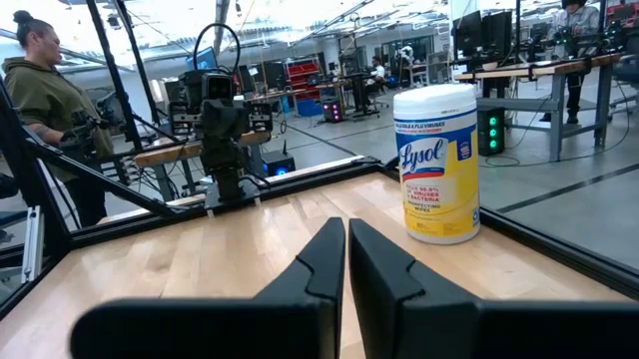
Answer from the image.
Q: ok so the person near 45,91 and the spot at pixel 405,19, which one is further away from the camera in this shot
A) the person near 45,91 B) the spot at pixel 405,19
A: B) the spot at pixel 405,19
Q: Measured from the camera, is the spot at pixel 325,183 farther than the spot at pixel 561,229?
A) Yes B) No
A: B) No
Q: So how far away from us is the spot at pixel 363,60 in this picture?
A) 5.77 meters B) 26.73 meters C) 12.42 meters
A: A) 5.77 meters
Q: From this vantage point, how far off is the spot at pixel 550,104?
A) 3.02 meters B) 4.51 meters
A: A) 3.02 meters
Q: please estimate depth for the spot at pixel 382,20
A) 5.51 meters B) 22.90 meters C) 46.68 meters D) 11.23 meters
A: A) 5.51 meters
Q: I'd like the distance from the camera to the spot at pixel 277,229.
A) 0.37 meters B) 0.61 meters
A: B) 0.61 meters
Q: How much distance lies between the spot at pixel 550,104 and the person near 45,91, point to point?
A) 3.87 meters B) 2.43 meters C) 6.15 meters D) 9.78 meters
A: A) 3.87 meters
